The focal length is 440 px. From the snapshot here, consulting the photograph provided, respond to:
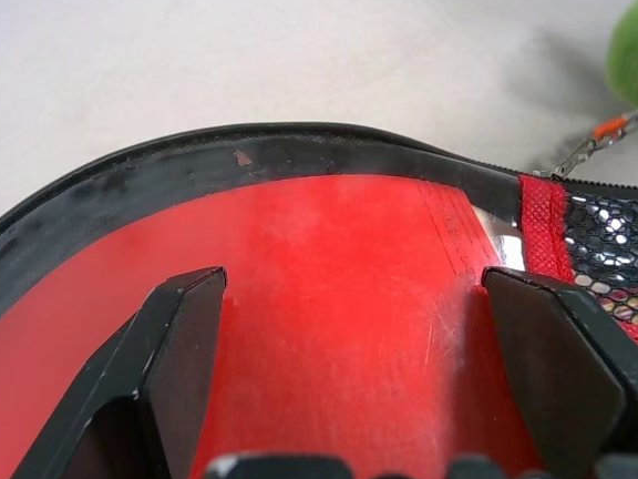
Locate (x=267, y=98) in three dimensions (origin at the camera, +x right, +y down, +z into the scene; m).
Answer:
(-0.024, -0.065, 0.203)

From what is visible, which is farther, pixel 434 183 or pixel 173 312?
pixel 434 183

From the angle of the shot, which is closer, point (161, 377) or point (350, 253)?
point (161, 377)

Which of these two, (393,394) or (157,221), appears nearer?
(393,394)

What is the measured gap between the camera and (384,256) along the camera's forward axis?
0.117m

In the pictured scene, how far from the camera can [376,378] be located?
3.78 inches

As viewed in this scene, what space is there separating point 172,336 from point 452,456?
5.9cm

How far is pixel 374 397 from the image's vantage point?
93mm

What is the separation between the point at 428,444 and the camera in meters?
0.087

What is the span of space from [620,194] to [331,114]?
0.114 meters

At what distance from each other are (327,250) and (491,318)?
45mm

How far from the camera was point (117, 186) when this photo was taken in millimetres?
136

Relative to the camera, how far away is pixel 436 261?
0.378ft

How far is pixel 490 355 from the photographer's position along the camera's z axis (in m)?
0.096

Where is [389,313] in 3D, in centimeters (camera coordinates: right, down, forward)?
(1.7, 1.8, 10.7)

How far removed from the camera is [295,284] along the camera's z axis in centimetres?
11.3

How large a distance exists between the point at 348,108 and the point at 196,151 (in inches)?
3.17

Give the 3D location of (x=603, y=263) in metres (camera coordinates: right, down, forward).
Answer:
(0.074, 0.006, 0.112)

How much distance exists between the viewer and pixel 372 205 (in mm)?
128

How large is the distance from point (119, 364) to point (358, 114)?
6.04 inches

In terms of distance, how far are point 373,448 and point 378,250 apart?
5.1cm

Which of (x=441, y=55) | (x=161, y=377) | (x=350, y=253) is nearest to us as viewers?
(x=161, y=377)

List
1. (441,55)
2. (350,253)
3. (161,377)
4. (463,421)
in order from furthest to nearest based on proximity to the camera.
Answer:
(441,55) > (350,253) > (463,421) > (161,377)
